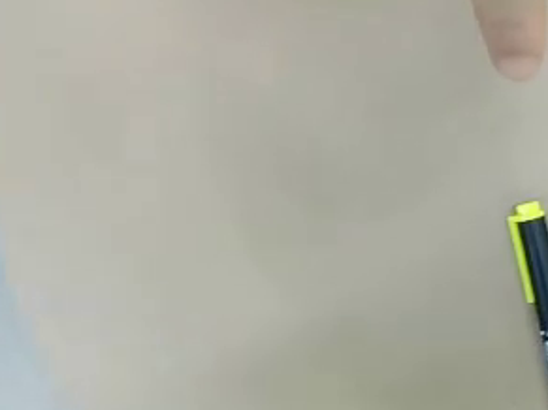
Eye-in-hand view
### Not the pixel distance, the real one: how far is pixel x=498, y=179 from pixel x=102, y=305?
About 18.3cm.

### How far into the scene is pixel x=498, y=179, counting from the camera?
About 24.1cm.

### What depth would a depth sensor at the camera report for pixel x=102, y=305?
About 30.6cm.

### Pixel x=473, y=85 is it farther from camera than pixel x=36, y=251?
Nope.

